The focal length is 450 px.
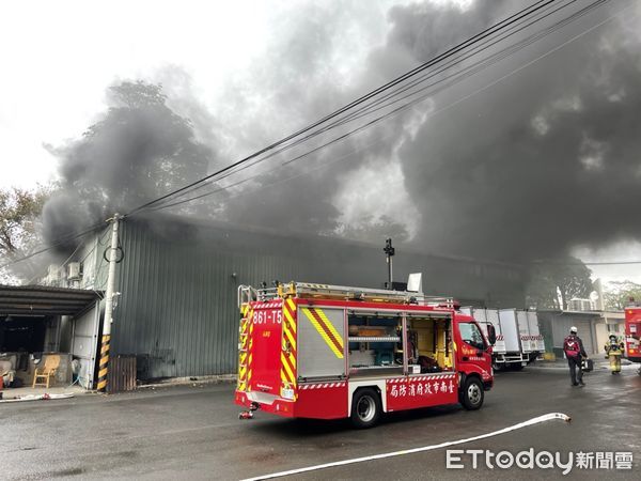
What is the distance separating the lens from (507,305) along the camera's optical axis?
29.1 metres

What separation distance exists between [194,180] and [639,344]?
18034mm

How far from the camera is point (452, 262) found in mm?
26406

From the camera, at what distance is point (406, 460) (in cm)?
564

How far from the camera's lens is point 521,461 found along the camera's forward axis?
18.4ft

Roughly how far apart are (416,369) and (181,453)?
4384 millimetres

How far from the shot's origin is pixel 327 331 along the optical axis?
7.43 metres

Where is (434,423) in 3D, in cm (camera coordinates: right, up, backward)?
(203, -326, -809)

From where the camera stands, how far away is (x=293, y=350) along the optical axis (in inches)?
277

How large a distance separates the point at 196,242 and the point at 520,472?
46.7ft

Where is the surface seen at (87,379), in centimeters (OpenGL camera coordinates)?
(-731, -437, -1423)

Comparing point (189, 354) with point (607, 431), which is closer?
point (607, 431)

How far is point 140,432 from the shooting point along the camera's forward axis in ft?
25.1

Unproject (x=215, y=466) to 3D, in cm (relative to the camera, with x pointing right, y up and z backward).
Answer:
(-126, -270, -542)

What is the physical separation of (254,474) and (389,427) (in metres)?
3.40

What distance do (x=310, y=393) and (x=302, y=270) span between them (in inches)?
526

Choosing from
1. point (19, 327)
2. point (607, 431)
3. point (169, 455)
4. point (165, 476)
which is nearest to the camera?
point (165, 476)

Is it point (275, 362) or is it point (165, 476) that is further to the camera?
point (275, 362)

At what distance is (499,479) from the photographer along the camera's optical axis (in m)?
4.93

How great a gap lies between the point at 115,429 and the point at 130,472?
317 cm

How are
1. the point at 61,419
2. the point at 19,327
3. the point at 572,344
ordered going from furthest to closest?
the point at 19,327 > the point at 572,344 > the point at 61,419

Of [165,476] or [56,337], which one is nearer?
[165,476]

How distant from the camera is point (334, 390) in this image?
7.24 m
